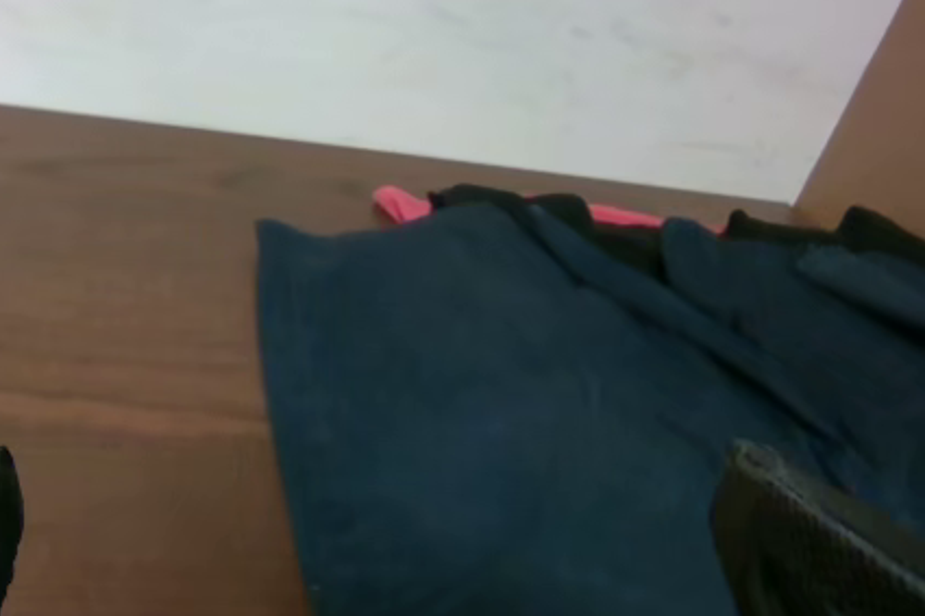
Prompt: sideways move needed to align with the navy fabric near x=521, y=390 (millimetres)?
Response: Best guess: 79 millimetres to the right.

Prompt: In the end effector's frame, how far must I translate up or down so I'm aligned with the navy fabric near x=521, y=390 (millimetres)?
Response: It's 143 millimetres down.

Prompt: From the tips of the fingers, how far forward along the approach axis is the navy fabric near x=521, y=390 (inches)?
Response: 8.8 inches ahead.

